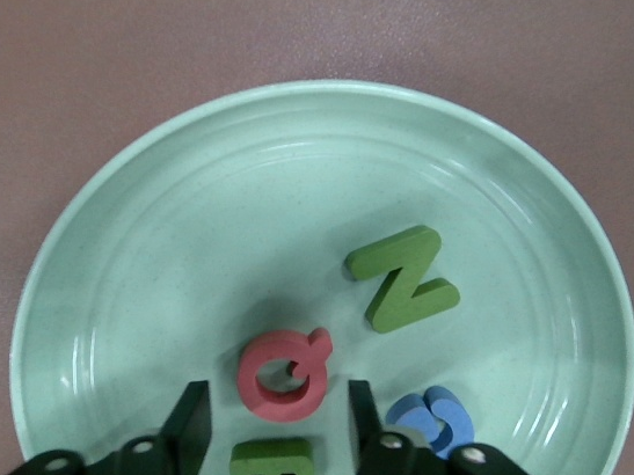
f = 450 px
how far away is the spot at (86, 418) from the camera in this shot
15.4cm

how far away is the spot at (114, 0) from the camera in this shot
13.8cm

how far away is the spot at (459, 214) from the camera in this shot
15.2cm

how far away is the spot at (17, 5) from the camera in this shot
13.7cm

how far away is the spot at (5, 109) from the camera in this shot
14.4cm

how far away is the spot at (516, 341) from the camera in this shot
16.3cm

